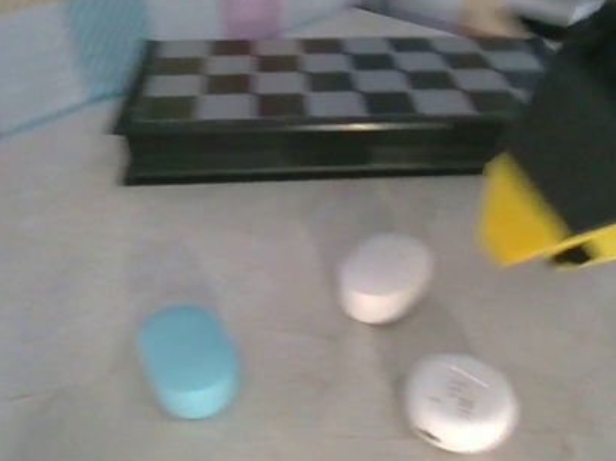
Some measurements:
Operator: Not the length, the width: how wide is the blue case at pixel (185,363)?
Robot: ~0.041 meters
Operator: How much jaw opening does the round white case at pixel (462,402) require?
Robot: ~0.050 meters
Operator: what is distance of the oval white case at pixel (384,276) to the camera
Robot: ~0.314 meters
